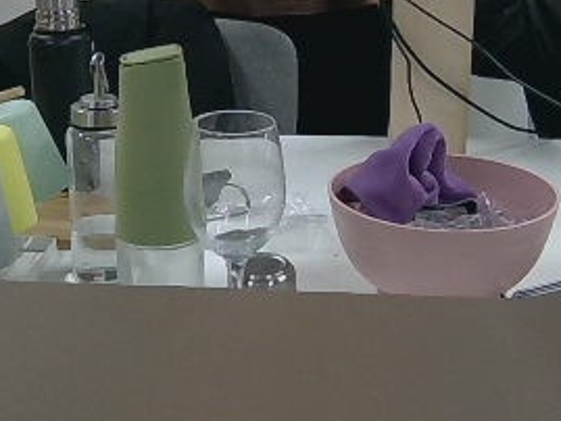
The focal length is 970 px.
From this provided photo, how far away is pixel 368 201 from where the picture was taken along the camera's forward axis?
827 millimetres

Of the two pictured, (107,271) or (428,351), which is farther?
(107,271)

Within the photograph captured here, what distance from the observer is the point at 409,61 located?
118.9cm

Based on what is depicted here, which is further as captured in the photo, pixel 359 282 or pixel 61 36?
pixel 61 36

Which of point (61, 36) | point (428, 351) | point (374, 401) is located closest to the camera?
point (374, 401)

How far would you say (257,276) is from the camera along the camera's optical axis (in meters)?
0.787

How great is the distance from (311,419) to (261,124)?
0.260 meters

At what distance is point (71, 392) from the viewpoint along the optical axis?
20.84 inches

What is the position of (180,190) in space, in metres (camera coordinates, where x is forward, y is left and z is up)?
(0.744, 0.077, 0.015)

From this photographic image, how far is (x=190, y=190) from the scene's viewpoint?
69.1cm

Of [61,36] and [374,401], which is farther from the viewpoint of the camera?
[61,36]

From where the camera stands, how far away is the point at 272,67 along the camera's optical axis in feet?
4.669

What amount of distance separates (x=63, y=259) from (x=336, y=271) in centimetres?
26.5

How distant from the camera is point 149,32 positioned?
1378mm

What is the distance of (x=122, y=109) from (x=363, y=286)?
291 millimetres

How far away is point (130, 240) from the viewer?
0.760 meters

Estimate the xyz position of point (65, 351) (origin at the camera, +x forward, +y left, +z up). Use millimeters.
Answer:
(572, 126, -83)

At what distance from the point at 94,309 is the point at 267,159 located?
6.34 inches

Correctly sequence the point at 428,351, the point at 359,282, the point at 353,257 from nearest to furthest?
the point at 428,351, the point at 353,257, the point at 359,282

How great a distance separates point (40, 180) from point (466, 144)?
59.0 centimetres

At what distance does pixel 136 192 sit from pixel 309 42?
2.713ft

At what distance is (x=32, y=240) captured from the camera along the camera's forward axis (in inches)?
37.27

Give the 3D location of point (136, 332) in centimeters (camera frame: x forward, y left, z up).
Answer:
(59.3, 8.8, -7.4)
